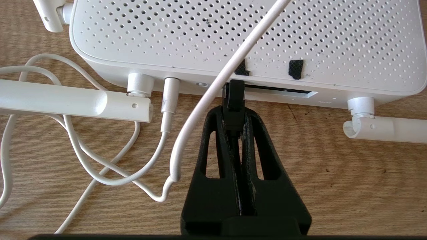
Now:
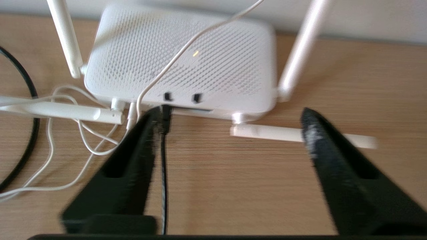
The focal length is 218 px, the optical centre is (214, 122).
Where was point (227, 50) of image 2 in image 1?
out of view
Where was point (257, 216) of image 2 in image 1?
out of view
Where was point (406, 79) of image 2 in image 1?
out of view
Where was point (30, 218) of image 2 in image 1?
out of view
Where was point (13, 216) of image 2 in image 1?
out of view
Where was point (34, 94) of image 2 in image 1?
out of view
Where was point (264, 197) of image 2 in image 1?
out of view
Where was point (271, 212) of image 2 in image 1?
out of view
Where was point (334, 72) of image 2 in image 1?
out of view
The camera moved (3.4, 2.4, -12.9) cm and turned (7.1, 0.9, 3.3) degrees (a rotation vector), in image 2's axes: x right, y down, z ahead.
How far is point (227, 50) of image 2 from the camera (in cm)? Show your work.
In image 1: out of view, so can't triangulate
Depth by eye ≈ 27.2 cm
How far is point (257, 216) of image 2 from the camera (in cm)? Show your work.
In image 1: out of view, so can't triangulate
Depth by eye ≈ 24.6 cm
